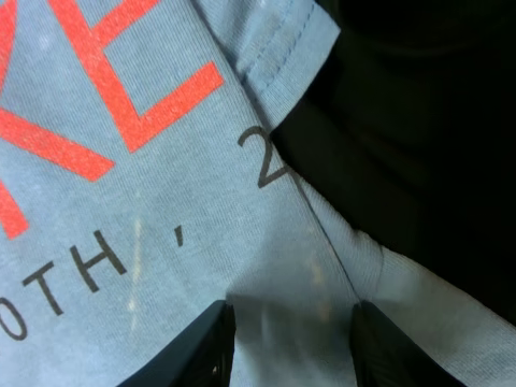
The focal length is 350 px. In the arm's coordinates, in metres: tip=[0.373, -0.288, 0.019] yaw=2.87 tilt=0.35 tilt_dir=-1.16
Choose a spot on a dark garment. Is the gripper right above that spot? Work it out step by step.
Dark garment: at (458, 132)
Spot straight below the gripper: (292, 315)
Error right in the picture ≈ 0.041 m
Error up in the picture ≈ 0.051 m
Picture right, in the arm's axes = (cos(yaw), sin(yaw)) = (cos(2.87), sin(2.87)) = (-0.963, 0.268)
Picture up, in the arm's axes = (-sin(yaw), cos(yaw)) = (-0.268, -0.963)
Move = error right * picture right + error up * picture up = 0.041 * (-0.963, 0.268) + 0.051 * (-0.268, -0.963) = (-0.053, -0.038) m
New position = tip + move = (0.373, -0.288) + (-0.053, -0.038) = (0.320, -0.326) m
Length of the move = sqrt((-0.053)^2 + (-0.038)^2) = 0.065 m
Lined up (within 0.02 m)? 0.065 >= 0.02, so no
